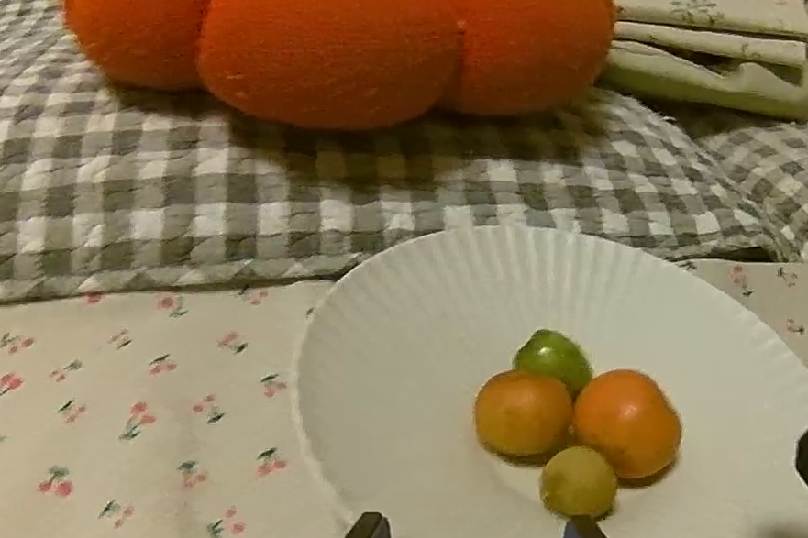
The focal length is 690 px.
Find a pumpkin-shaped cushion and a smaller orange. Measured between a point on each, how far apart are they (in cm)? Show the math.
Pumpkin-shaped cushion: at (339, 10), depth ≈ 28.1 cm
Smaller orange: at (520, 412), depth ≈ 24.7 cm
Gap across the image ≈ 19.8 cm
Depth gap = 28.1 - 24.7 = 3.4 cm
Total distance = sqrt(gap across the image^2 + depth gap^2) = sqrt(19.8^2 + 3.4^2) = 20.1 cm
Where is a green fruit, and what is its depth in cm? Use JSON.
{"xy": [553, 357], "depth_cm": 27.4}
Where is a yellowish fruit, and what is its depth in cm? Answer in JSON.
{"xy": [578, 479], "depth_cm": 23.4}
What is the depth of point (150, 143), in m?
0.308
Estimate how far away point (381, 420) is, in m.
0.242
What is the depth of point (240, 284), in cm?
31.3
